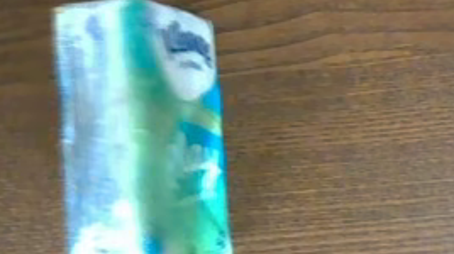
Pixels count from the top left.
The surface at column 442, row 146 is 0.0 cm above the table.
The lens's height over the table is 18.2 cm.
